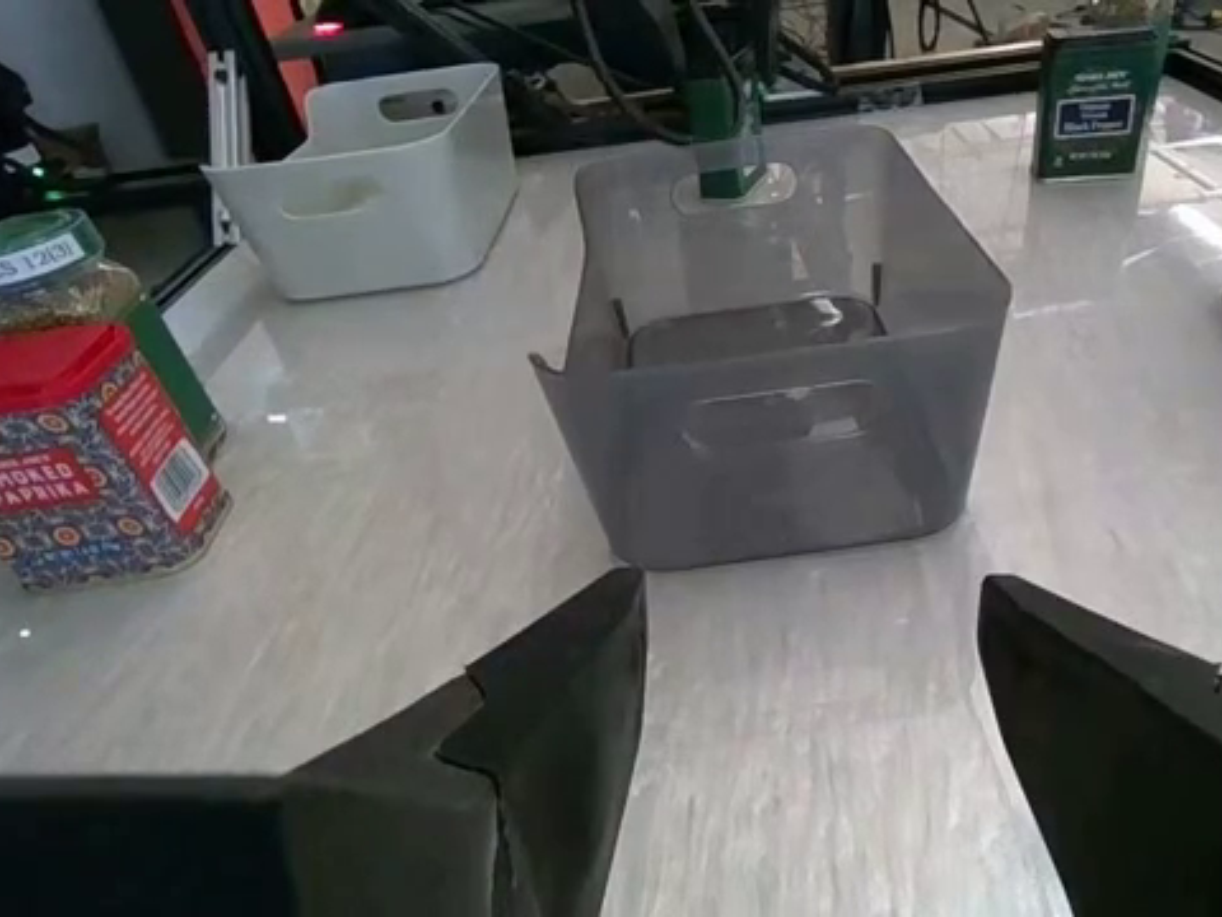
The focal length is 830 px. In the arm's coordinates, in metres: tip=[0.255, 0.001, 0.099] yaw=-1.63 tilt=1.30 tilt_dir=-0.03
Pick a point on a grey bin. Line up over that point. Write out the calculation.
Grey bin: at (767, 393)
Going straight down, the gripper lands: below the image
Offset right in the image ~ -0.005 m
Offset up in the image ~ 0.125 m
Image right, in the arm's axes = (cos(yaw), sin(yaw)) = (cos(-1.63), sin(-1.63)) = (-0.059, -0.998)
Image up, in the arm's axes = (-sin(yaw), cos(yaw)) = (0.998, -0.059)
Move = offset right * image right + offset up * image up = -0.005 * (-0.059, -0.998) + 0.125 * (0.998, -0.059) = (0.125, -0.002) m
New position = tip + move = (0.255, 0.001) + (0.125, -0.002) = (0.380, -0.001) m
Length of the move = sqrt(0.125**2 + (-0.002)**2) = 0.125 m
Lined up already (within 0.02 m)? 0.125 >= 0.02, so no
